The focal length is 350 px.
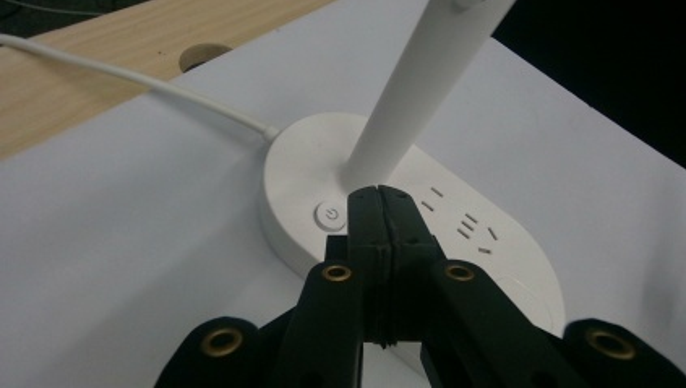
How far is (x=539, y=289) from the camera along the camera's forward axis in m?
0.184

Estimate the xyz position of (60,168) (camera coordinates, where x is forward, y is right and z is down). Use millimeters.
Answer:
(178, -144, -13)

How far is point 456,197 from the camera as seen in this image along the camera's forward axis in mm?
201

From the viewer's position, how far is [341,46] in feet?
0.960

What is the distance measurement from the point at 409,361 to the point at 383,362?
0.042ft

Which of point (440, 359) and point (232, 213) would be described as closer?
point (440, 359)

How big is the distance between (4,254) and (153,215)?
59mm

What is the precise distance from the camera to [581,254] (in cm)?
24.8

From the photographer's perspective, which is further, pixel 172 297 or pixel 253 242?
pixel 253 242

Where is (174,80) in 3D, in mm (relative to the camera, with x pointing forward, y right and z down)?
(228, -110, -74)

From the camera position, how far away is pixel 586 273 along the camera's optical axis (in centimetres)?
23.9

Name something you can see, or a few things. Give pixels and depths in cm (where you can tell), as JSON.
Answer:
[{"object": "round power button", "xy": [328, 215], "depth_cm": 16.9}, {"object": "stem", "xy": [406, 103], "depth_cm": 12.9}, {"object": "white cord", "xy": [159, 85]}]

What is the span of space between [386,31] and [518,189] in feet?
0.595

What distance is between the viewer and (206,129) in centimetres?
21.4

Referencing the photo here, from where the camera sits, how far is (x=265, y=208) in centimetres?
17.4

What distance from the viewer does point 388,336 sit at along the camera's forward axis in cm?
8.1

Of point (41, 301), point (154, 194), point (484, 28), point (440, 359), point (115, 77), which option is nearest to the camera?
point (440, 359)

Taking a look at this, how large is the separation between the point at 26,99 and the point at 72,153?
0.071 m
